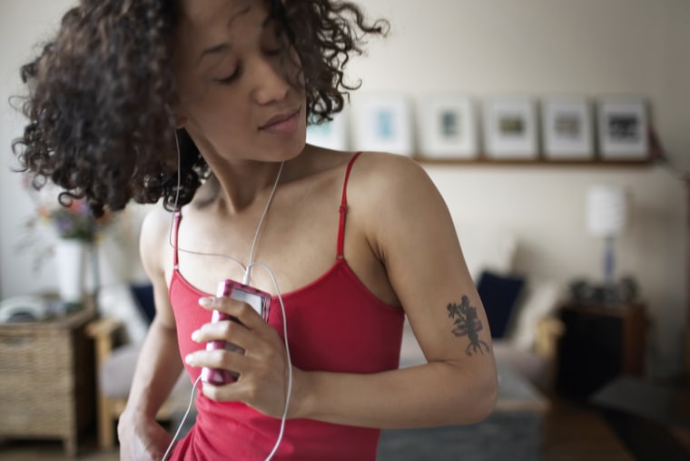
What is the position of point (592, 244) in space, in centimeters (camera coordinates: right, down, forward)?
(172, 9, 420)

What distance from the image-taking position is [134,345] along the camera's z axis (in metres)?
3.30

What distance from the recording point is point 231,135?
2.49 feet

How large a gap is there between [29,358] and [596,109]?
3797mm

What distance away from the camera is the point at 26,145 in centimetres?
88

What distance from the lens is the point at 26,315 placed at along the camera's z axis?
3.00 m

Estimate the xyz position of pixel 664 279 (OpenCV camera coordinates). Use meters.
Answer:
(2.24, 0.34, 4.23)

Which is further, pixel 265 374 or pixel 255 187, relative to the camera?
pixel 255 187

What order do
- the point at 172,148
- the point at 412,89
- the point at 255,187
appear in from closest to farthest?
the point at 172,148, the point at 255,187, the point at 412,89

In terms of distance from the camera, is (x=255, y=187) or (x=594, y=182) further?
(x=594, y=182)

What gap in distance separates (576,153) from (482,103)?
0.72 m

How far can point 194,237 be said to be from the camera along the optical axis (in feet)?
3.13

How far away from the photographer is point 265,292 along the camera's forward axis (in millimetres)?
733

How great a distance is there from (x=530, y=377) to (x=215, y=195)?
2.68m

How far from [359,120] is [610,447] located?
2485 mm

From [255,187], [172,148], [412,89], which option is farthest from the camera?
[412,89]

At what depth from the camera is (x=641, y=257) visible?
420cm

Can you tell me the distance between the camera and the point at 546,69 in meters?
4.14

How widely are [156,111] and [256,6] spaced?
171mm

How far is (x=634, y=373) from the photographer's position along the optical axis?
360 cm

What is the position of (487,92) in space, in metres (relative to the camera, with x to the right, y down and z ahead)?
(0.97, -0.95, 4.13)

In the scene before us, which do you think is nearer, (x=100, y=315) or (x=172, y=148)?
(x=172, y=148)

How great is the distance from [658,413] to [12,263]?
12.4 ft
